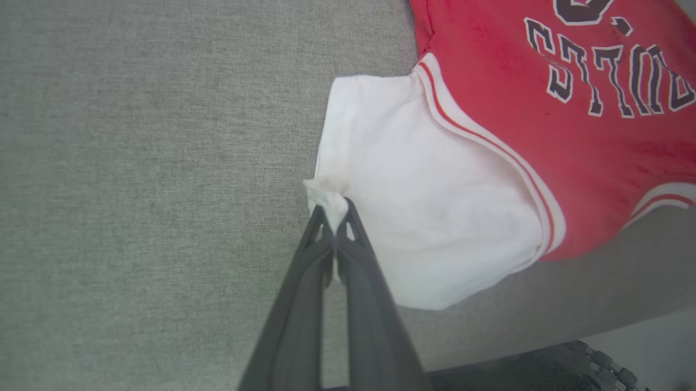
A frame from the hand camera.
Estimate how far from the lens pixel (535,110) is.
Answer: It's about 173 millimeters away.
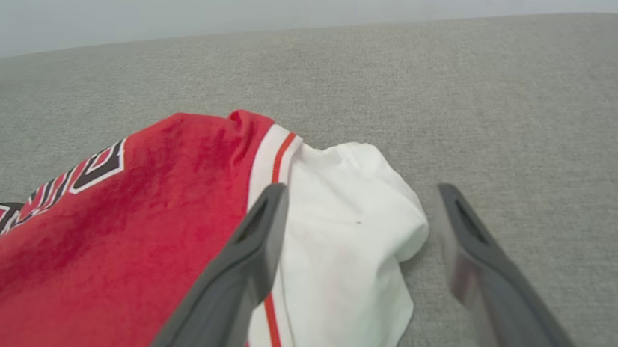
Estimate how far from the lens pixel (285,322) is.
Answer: It's about 152 millimeters away.
